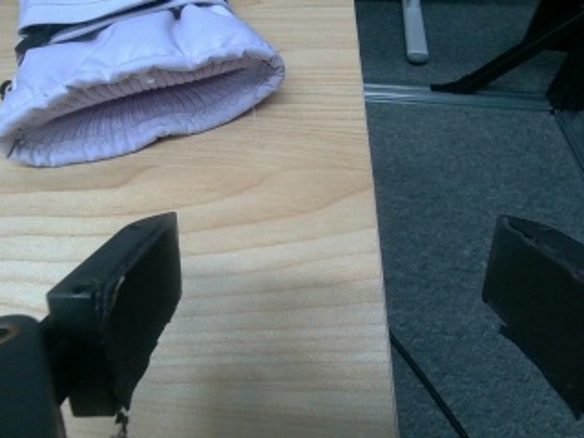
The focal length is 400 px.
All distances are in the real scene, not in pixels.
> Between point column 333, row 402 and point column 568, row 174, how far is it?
Close to 1165 mm.
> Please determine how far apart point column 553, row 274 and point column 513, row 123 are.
Looks like 1260 mm.
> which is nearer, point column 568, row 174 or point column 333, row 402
The closer one is point column 333, row 402.
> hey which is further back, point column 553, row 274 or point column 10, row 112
Point column 10, row 112 is farther.
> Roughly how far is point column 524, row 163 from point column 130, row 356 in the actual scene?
I get 1179 mm.
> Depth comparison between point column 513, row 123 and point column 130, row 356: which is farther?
Point column 513, row 123 is more distant.
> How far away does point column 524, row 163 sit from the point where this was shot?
Estimated at 1042 mm.
